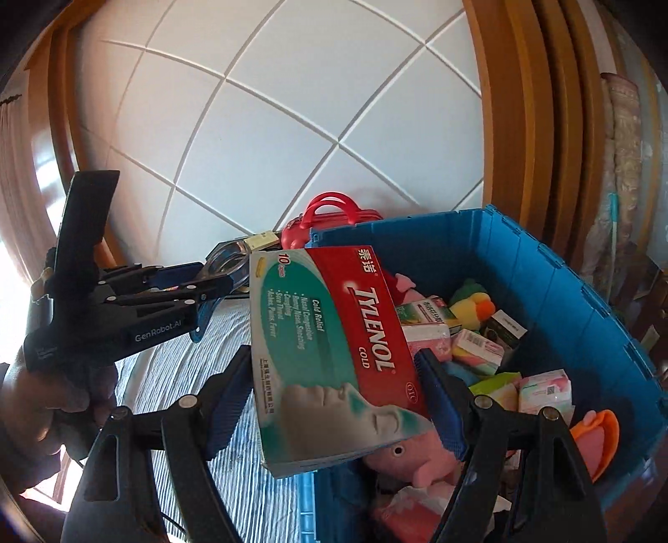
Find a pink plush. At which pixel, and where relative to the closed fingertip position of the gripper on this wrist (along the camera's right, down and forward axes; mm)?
(418, 460), offset (91, 155, 91)

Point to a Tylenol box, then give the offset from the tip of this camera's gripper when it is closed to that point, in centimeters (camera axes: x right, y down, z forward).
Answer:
(334, 347), offset (-0.1, -0.9, -2.2)

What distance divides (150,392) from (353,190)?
87.8 cm

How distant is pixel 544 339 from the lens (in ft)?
1.06

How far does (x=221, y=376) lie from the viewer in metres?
0.09

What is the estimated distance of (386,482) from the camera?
0.26 m

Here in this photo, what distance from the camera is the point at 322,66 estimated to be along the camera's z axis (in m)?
0.53

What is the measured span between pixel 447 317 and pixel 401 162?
1.646ft

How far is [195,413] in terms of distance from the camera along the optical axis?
6.7cm

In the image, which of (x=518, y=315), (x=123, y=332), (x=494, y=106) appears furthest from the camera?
(x=494, y=106)

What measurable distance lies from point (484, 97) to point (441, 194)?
13.85 inches

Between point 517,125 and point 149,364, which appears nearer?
point 517,125

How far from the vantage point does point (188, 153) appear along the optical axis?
69.0cm

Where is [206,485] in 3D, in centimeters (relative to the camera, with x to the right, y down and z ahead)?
(-3.0, 4.8, 4.1)

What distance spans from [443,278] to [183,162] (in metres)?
0.89

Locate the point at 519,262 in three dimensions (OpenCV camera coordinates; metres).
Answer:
(0.351, -0.038, 0.391)

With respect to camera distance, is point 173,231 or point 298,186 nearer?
point 298,186

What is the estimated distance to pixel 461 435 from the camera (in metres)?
0.06

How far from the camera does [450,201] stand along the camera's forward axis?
0.75 metres
